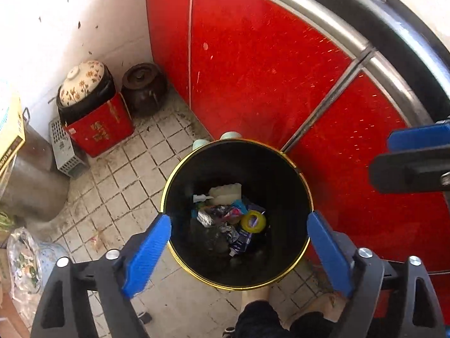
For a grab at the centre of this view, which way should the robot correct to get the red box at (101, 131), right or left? left
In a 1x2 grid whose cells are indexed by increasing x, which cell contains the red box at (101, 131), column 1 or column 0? column 0
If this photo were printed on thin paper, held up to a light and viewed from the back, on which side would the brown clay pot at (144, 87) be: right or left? right
